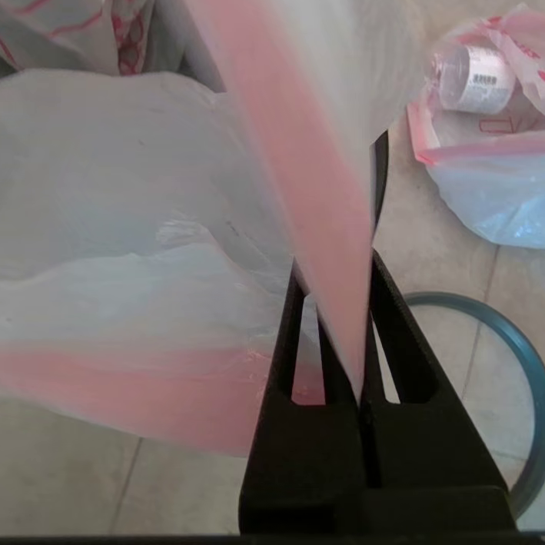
Q1. Give me the width of the bottle, please. No need to be exact.
A1. 8 cm

